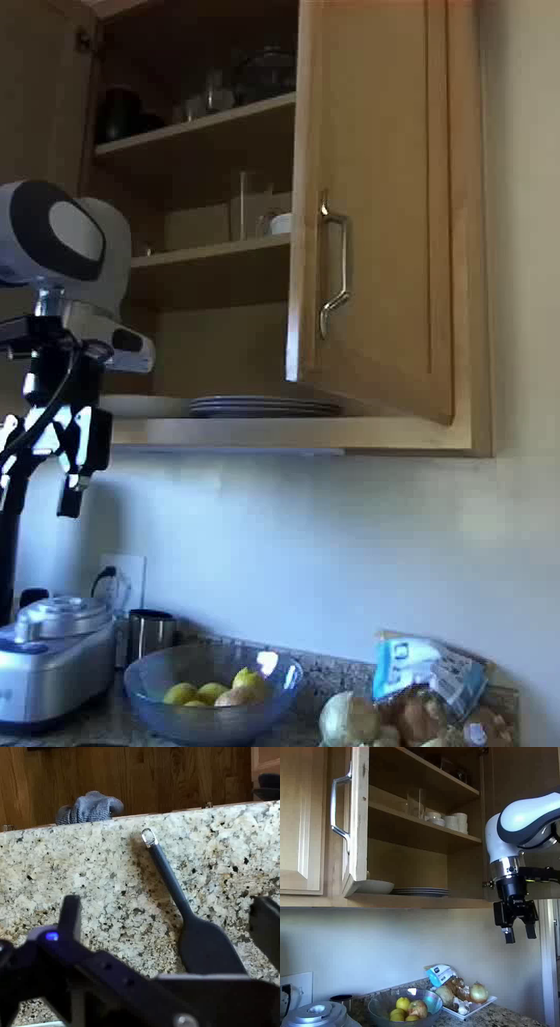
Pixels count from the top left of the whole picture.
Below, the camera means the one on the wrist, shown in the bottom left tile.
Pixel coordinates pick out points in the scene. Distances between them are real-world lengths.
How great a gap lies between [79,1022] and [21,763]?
156.9cm

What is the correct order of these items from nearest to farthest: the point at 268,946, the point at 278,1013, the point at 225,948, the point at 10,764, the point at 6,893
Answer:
the point at 278,1013 → the point at 268,946 → the point at 6,893 → the point at 225,948 → the point at 10,764

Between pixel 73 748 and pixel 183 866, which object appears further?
pixel 73 748

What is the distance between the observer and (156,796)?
5.089ft

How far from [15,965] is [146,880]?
0.458m

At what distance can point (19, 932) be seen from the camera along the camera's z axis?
568 millimetres

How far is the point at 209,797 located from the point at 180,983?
1.579 m

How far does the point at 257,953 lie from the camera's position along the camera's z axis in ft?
1.988

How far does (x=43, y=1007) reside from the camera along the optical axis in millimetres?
608

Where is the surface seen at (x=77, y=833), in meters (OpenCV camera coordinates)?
(-0.108, -0.093, 0.530)

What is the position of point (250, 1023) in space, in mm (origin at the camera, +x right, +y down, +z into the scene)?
(28, 35, 83)

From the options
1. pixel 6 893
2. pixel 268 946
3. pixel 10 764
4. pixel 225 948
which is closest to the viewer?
pixel 268 946

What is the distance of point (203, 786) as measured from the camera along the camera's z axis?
155.8cm

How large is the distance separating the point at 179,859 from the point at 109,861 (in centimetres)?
12.1

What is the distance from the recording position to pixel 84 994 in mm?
92

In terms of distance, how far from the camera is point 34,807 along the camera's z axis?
148.8 centimetres

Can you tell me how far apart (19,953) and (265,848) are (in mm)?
523

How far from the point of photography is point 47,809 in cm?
149.8

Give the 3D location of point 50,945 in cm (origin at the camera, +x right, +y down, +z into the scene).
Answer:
(-3.2, 2.1, 10.9)

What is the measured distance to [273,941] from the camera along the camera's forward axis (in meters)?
0.145

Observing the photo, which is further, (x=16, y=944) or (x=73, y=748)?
(x=73, y=748)

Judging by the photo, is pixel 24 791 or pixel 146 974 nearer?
pixel 146 974
